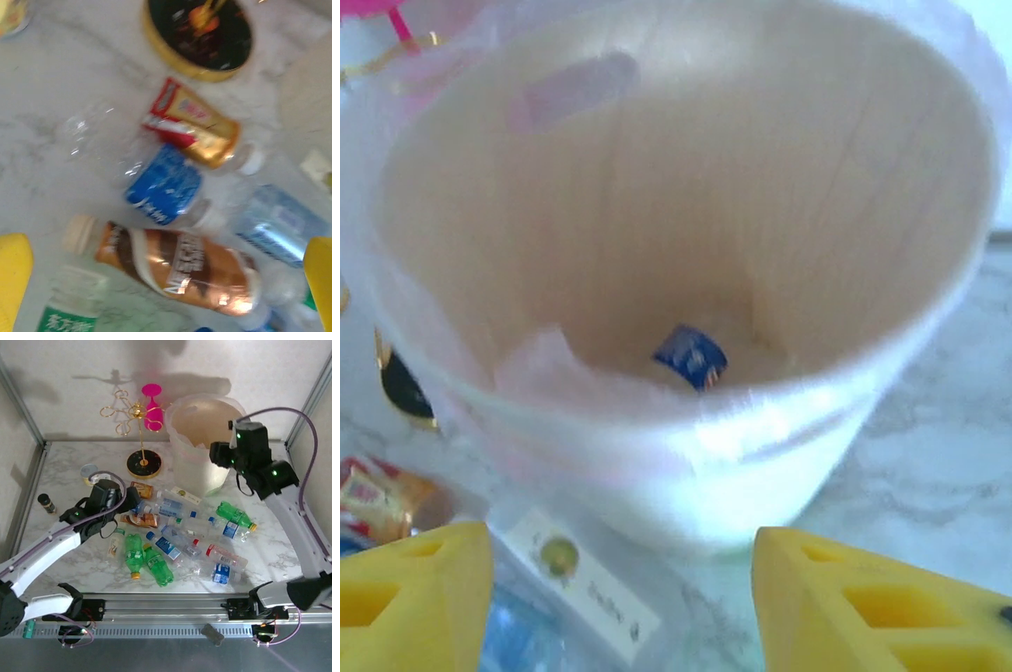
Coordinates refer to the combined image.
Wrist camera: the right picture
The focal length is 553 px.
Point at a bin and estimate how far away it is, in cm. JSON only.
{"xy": [733, 448], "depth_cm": 16.7}
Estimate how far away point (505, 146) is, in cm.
32.4
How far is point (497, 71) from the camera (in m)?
0.298
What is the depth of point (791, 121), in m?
0.324
